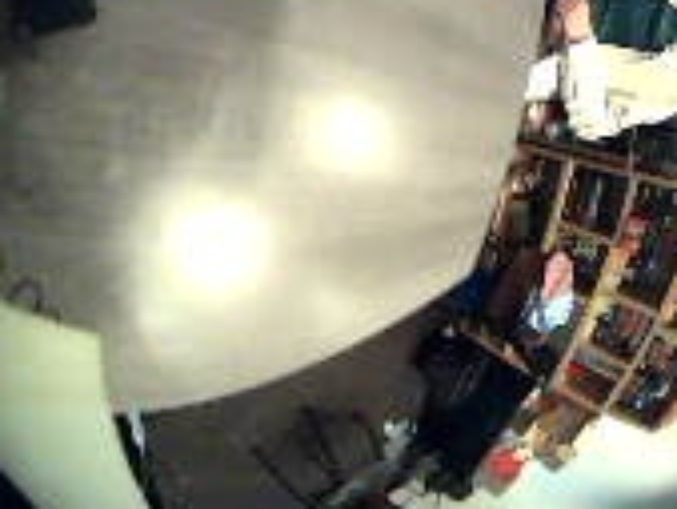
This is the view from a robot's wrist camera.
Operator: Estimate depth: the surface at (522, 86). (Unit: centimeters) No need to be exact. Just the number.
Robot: 27
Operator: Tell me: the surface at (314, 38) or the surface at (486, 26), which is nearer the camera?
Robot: surface at (314, 38)
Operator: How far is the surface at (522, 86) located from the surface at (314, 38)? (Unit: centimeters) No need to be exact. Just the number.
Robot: 27
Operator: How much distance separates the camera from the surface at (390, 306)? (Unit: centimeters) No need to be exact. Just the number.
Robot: 33
